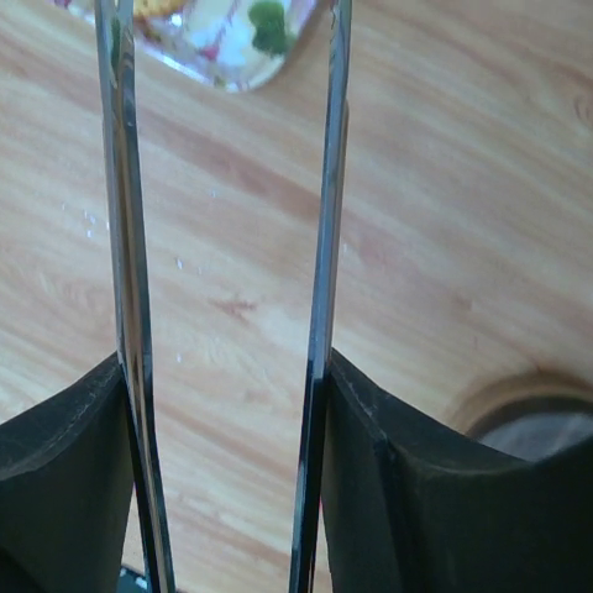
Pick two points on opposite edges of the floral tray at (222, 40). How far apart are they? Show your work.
Real size: about 6.6 cm
Edge pixels: (142, 45), (293, 45)
Size in pixels = 293 - 142 = 151 px
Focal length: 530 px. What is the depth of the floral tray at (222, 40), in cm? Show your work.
Depth = focal length * real size / size in pixels = 530 * 6.6 / 151 = 23.2 cm
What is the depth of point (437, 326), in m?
0.264
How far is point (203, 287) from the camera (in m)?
0.273
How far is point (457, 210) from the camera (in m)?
0.243
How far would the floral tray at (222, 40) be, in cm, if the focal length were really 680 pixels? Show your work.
Depth = focal length * real size / size in pixels = 680 * 6.6 / 151 = 29.7 cm
